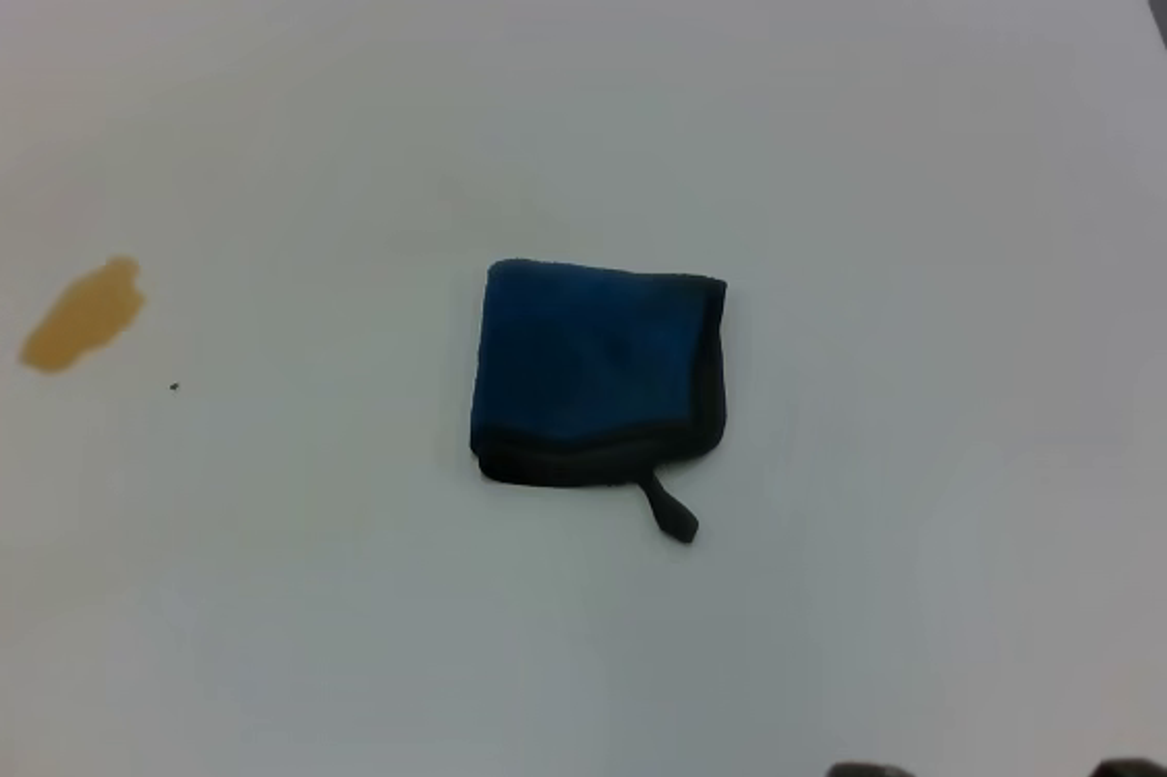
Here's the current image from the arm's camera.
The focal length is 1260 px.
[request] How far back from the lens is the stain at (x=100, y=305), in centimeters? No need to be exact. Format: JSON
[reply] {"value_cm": 63}
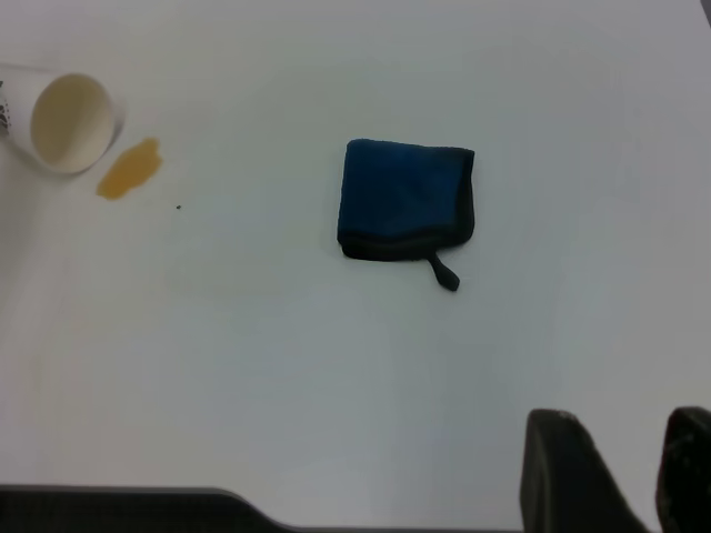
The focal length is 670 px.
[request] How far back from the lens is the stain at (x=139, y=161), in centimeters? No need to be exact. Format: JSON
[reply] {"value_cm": 63}
